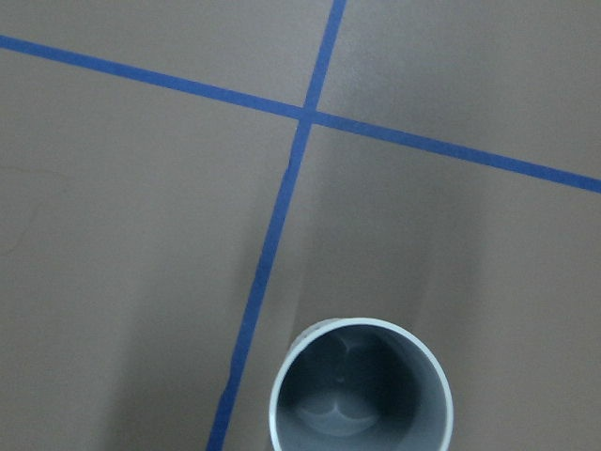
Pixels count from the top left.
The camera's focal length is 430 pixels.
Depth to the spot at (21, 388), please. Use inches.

Roughly 11.1in from the viewpoint.

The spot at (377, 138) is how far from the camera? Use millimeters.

I'd say 317mm.

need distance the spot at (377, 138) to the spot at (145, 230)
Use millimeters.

roughly 177mm

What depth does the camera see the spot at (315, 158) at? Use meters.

It's about 0.313m away.

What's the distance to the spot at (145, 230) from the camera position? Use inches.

Roughly 11.9in from the viewpoint.

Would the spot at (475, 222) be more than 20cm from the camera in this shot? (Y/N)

Y

